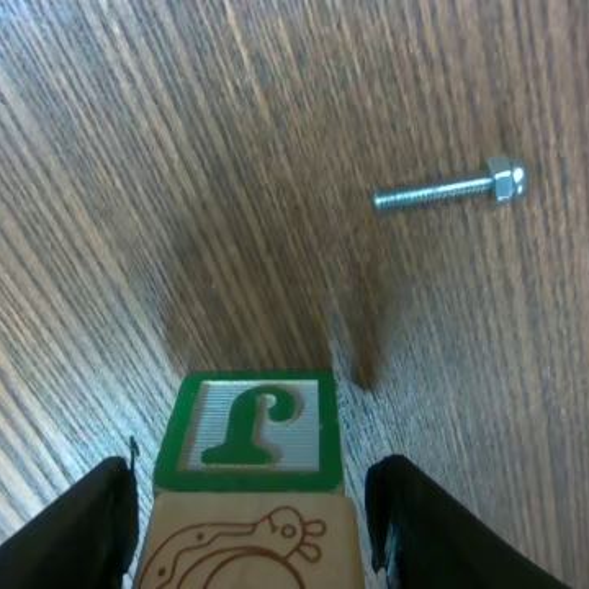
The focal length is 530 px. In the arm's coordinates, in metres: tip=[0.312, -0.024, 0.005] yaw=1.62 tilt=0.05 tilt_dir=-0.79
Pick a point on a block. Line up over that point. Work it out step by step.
Block: pixel (233, 540)
Going straight down, the gripper lands at: (259, 415)
Gap right in the image ≈ -0.003 m
Gap up in the image ≈ 0.010 m (as if seen from straight overhead; perspective puts the point's pixel below the landing spot)
Image right, in the arm's axes = (cos(yaw), sin(yaw)) = (cos(1.62), sin(1.62)) = (-0.049, 0.999)
Image up, in the arm's axes = (-sin(yaw), cos(yaw)) = (-0.999, -0.049)
Move = gap right × image right + gap up × image up = -0.003 × (-0.049, 0.999) + 0.010 × (-0.999, -0.049) = (-0.010, -0.003) m
Goal = tip + move = (0.312, -0.024) + (-0.010, -0.003) = (0.302, -0.027) m
Length of the move = √((-0.010)² + (-0.003)²) = 0.010 m
Lined up to begin with (within 0.02 m)? 0.010 < 0.02, so yes
